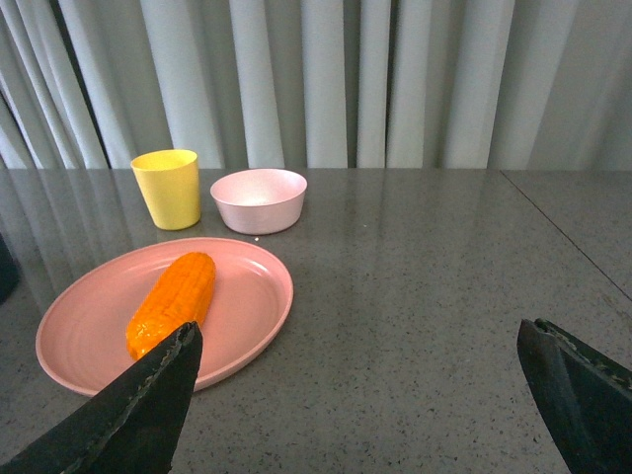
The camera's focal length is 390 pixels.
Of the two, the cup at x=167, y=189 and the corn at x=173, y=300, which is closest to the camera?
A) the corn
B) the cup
A) the corn
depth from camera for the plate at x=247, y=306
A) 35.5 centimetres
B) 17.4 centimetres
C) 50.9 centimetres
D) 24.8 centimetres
A) 35.5 centimetres
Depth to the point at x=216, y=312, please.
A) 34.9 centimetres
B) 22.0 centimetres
A) 34.9 centimetres
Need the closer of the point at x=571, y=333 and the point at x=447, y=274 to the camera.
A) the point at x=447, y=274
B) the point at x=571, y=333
B) the point at x=571, y=333
